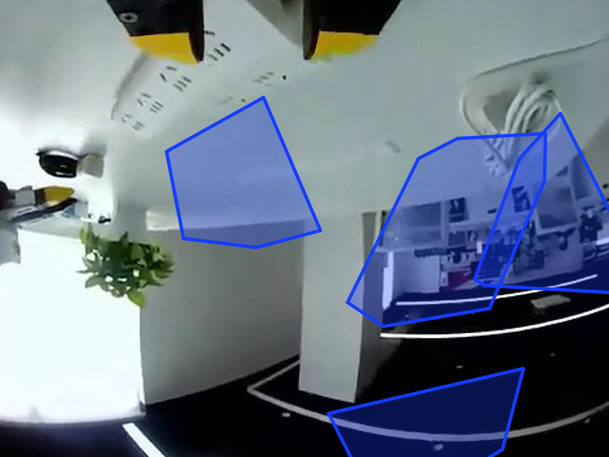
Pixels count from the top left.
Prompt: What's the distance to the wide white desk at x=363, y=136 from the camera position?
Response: Approximately 34.5 cm

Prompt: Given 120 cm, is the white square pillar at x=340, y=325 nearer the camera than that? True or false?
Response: False

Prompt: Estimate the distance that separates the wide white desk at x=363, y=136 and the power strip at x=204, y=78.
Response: Approximately 23.6 cm

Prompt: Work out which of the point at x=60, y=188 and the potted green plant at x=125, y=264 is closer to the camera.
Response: The point at x=60, y=188

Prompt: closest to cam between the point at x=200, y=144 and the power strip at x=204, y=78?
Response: The power strip at x=204, y=78

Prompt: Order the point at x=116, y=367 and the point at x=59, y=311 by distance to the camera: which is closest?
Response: The point at x=59, y=311

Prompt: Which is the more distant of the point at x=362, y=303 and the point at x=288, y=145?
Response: The point at x=362, y=303

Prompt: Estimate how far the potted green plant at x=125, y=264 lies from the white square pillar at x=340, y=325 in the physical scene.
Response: Approximately 240.0 cm

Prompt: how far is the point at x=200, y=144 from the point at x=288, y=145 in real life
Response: Approximately 12.3 cm

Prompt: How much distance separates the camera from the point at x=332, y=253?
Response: Approximately 291.6 cm

